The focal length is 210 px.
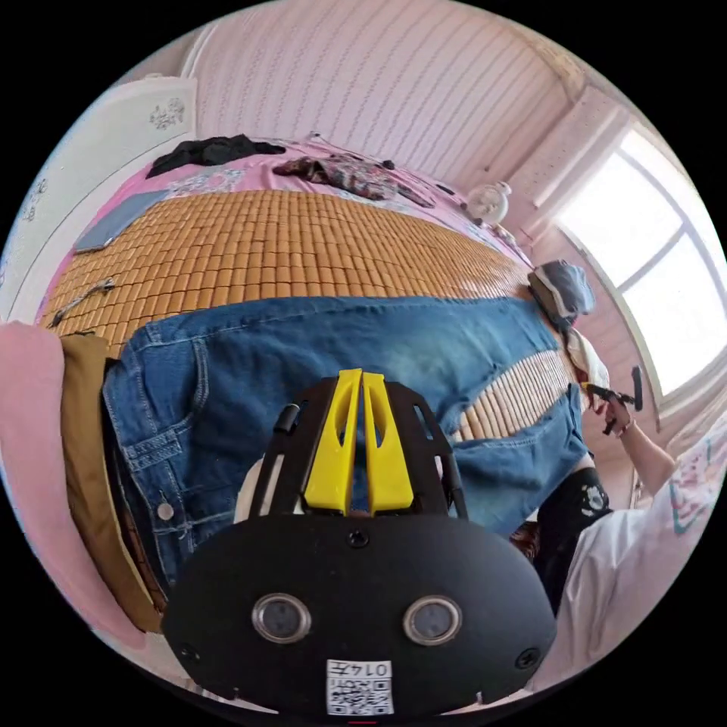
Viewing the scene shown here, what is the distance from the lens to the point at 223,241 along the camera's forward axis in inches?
11.20

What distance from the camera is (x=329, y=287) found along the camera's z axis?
12.30 inches

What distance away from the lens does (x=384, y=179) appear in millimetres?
609

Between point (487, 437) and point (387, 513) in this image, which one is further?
point (487, 437)

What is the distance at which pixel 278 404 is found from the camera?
0.654 feet

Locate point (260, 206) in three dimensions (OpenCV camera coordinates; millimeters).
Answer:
(-235, -371, 361)

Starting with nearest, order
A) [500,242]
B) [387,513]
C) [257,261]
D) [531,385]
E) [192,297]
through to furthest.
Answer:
[387,513]
[192,297]
[257,261]
[531,385]
[500,242]

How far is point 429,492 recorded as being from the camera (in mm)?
62

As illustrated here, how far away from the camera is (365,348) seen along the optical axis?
0.269 metres

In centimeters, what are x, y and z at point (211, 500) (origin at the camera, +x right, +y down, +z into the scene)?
(-13.5, 11.4, 13.7)

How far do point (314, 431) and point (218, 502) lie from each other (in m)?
0.152

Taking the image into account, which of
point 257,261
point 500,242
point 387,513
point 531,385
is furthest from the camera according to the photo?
point 500,242

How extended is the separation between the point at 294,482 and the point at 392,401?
56mm

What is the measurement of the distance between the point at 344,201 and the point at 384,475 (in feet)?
2.152

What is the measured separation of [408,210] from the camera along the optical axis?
0.607m

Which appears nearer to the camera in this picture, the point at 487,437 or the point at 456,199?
the point at 487,437

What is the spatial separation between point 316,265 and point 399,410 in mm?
316

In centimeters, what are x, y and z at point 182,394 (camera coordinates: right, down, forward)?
(-18.0, 2.4, 16.4)

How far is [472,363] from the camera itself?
0.342 metres

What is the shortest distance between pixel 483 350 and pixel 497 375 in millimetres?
57

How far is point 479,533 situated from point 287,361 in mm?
219

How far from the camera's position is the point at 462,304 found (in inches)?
16.48
